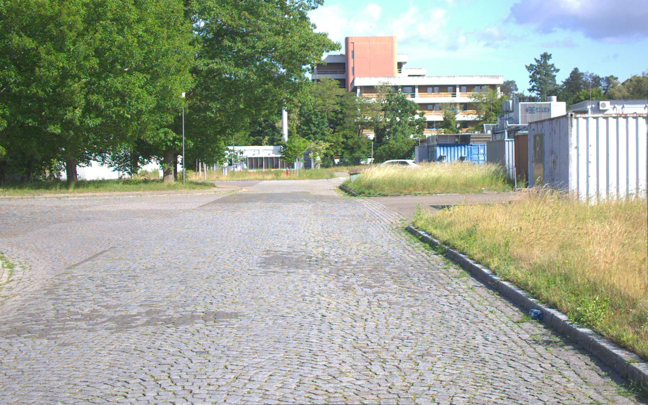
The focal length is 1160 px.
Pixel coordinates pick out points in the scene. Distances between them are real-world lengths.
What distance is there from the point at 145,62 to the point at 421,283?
130ft

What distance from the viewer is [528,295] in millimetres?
12746

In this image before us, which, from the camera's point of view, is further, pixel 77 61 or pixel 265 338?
pixel 77 61

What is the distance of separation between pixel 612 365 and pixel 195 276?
727 cm

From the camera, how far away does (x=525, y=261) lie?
49.8 ft

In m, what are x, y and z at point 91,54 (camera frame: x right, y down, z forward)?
(-9.98, -6.22, 50.19)

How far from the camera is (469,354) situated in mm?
9332

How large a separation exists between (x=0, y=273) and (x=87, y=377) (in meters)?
7.92

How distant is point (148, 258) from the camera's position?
1804cm

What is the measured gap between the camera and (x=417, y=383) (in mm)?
8087

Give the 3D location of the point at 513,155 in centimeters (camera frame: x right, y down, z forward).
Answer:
(1013, -226, 6107)

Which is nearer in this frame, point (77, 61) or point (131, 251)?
point (131, 251)

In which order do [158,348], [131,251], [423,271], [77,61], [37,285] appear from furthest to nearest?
[77,61]
[131,251]
[423,271]
[37,285]
[158,348]

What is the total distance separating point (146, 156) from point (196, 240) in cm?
4708

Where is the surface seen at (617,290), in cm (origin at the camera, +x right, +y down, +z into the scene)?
(286, 88, 1119)

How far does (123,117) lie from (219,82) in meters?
13.3

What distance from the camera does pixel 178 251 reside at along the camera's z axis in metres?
19.5

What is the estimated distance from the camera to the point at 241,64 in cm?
6443

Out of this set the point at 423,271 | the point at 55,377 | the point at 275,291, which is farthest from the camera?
the point at 423,271

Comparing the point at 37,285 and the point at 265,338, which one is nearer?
the point at 265,338

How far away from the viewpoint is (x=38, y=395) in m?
7.62

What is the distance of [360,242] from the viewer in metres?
21.5

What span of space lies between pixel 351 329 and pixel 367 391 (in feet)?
8.53
